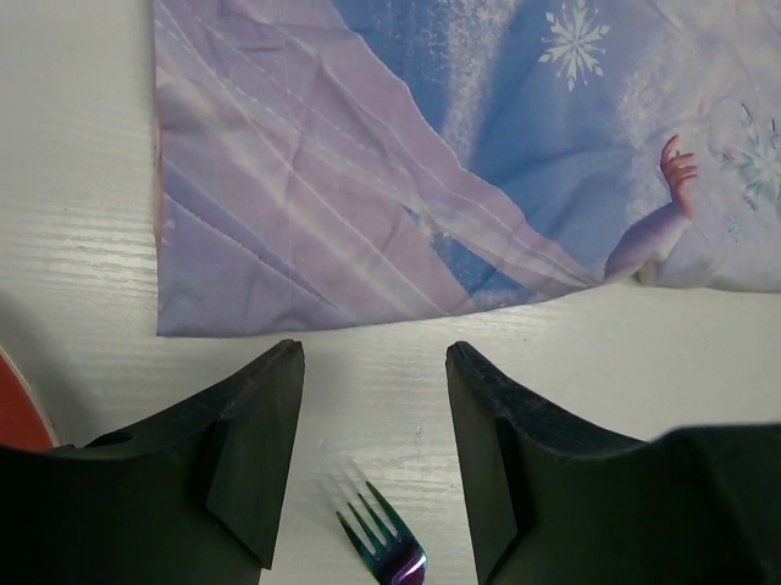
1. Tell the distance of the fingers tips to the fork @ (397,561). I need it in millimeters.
I estimate 115 mm.
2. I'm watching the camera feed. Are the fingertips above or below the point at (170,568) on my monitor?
The fingertips appear above the point at (170,568) in the 2D image.
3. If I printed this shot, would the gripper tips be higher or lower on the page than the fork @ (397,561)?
The gripper tips are higher in the shot.
